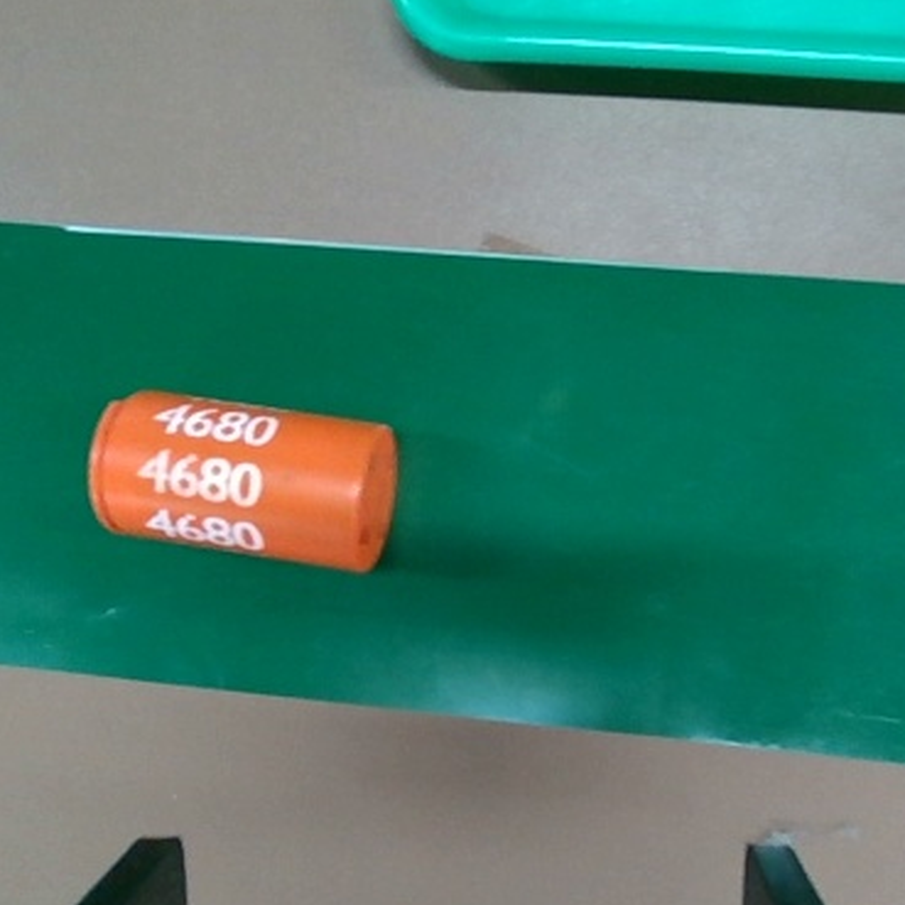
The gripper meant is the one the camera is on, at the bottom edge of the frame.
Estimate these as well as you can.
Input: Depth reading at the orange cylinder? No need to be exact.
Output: Roughly 11in
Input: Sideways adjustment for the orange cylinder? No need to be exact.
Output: Left: 3in
